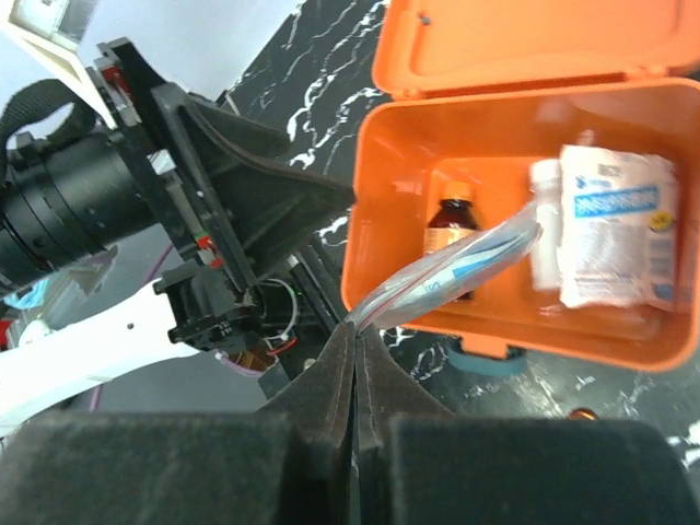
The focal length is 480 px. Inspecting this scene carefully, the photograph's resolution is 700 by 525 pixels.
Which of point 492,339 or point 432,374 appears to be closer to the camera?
point 492,339

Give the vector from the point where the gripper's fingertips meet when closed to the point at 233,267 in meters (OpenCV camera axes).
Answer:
(-0.058, -0.018, 0.083)

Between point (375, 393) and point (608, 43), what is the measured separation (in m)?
0.304

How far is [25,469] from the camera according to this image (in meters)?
0.032

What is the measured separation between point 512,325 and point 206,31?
0.479 metres

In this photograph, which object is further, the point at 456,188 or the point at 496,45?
the point at 456,188

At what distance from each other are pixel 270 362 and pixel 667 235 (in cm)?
40.3

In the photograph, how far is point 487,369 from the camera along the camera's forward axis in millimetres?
282

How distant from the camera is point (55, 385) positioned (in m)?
0.392

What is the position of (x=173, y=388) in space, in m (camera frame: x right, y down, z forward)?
(-0.231, 0.165, 0.623)

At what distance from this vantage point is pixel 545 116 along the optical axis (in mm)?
314

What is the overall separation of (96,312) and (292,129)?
1.423 feet

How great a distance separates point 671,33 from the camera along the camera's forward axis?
0.267 meters

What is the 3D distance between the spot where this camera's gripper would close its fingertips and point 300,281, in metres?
0.383

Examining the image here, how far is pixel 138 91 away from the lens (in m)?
0.204

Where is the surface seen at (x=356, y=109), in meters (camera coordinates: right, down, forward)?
(0.007, -0.162, 0.503)

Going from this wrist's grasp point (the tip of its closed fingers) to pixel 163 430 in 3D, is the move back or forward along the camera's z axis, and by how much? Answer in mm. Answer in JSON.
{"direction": "back", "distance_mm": 116}

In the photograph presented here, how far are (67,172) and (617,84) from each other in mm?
287

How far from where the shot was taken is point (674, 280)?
32.9cm

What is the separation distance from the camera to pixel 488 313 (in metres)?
0.407

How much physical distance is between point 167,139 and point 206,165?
0.019 meters

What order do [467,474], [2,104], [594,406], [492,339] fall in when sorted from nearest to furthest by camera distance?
1. [467,474]
2. [492,339]
3. [594,406]
4. [2,104]

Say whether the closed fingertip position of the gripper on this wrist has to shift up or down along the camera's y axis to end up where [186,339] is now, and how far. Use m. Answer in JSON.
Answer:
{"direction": "down", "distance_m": 0.044}

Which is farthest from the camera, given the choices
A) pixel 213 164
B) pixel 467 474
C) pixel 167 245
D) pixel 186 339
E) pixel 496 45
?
pixel 167 245

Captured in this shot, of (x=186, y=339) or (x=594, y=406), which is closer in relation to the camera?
(x=594, y=406)

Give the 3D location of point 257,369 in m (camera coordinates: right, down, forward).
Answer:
(-0.106, 0.123, 0.548)

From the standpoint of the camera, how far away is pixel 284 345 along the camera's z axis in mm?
519
